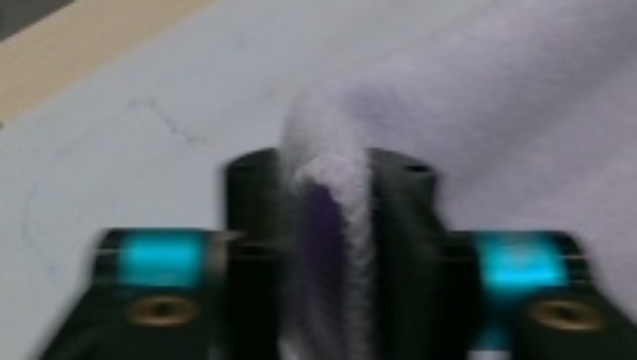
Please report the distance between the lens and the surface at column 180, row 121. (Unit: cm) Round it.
27 cm

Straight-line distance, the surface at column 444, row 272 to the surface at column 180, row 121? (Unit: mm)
211 mm

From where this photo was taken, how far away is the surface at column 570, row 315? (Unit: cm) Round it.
7 cm

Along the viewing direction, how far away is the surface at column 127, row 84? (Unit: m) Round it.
0.29 m

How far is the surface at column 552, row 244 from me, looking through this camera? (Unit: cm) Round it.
8 cm

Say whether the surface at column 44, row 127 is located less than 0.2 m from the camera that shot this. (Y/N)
N

